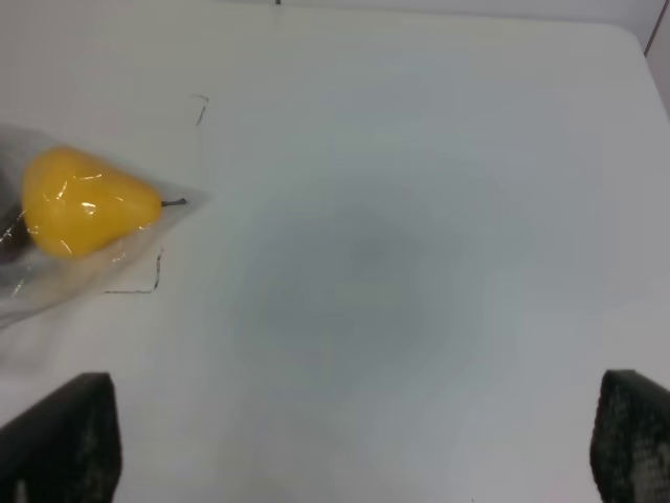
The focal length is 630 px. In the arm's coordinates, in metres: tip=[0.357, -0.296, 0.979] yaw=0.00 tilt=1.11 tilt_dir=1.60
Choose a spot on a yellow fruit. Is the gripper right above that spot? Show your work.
Yellow fruit: at (84, 201)
Going straight down, the gripper lands: below the image
Error right in the image ≈ -0.189 m
Error up in the image ≈ 0.261 m
Image right, in the arm's axes = (cos(yaw), sin(yaw)) = (cos(0.00), sin(0.00)) = (1.000, 0.000)
Image up, in the arm's axes = (-sin(yaw), cos(yaw)) = (0.000, 1.000)
Move = error right * image right + error up * image up = -0.189 * (1.000, 0.000) + 0.261 * (0.000, 1.000) = (-0.189, 0.261) m
New position = tip + move = (0.357, -0.296) + (-0.189, 0.261) = (0.168, -0.035) m
Distance to move = sqrt((-0.189)^2 + 0.261^2) = 0.322 m
Lined up (within 0.02 m)? 0.322 >= 0.02, so no
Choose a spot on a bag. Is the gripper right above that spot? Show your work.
Bag: at (63, 275)
Going straight down, the gripper lands: below the image
Error right in the image ≈ -0.218 m
Error up in the image ≈ 0.240 m
Image right, in the arm's axes = (cos(yaw), sin(yaw)) = (cos(0.00), sin(0.00)) = (1.000, 0.000)
Image up, in the arm's axes = (-sin(yaw), cos(yaw)) = (0.000, 1.000)
Move = error right * image right + error up * image up = -0.218 * (1.000, 0.000) + 0.240 * (0.000, 1.000) = (-0.218, 0.240) m
New position = tip + move = (0.357, -0.296) + (-0.218, 0.240) = (0.139, -0.056) m
Distance to move = sqrt((-0.218)^2 + 0.240^2) = 0.324 m
Lined up (within 0.02 m)? 0.324 >= 0.02, so no
